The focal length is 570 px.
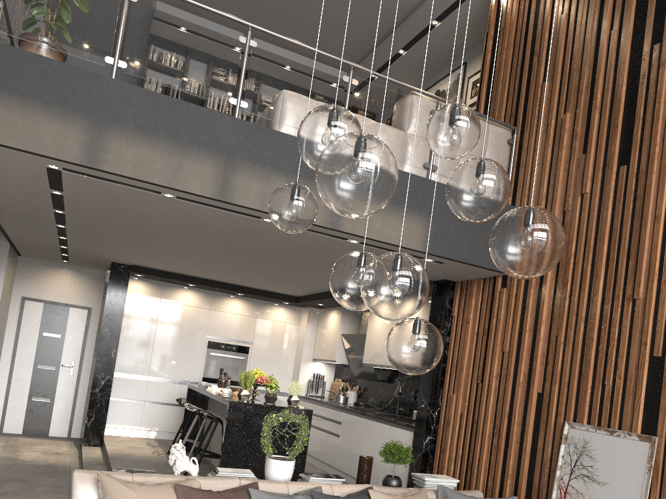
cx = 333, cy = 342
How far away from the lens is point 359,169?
59.5 inches

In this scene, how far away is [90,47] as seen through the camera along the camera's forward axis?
12.1 ft

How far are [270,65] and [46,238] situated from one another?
3818 millimetres

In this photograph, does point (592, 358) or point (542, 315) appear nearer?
point (592, 358)

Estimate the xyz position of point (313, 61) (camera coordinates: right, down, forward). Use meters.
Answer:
(-0.15, -2.13, 4.31)

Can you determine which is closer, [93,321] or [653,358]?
[653,358]

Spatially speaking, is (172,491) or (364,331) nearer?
(172,491)

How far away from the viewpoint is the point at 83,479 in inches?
126

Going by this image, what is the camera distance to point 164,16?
3.87 metres

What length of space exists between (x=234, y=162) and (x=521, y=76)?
9.96 feet

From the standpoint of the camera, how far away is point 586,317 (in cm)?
421

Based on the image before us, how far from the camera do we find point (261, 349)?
901 cm

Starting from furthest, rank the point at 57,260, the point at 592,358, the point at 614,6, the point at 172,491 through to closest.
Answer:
the point at 57,260, the point at 614,6, the point at 592,358, the point at 172,491

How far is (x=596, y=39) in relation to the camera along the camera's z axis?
4.53 metres

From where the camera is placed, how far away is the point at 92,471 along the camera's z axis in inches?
130

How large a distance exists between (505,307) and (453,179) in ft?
10.2

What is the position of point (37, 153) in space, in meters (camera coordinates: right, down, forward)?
(-1.81, -1.16, 3.49)

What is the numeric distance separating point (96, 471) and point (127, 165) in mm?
1942

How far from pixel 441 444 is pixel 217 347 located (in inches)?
170

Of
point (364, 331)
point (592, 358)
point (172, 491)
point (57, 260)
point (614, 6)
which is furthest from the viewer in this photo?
point (57, 260)

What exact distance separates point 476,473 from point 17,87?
446 cm

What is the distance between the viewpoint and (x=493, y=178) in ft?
6.67

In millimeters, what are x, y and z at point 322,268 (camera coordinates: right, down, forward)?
(-107, -781, 6047)
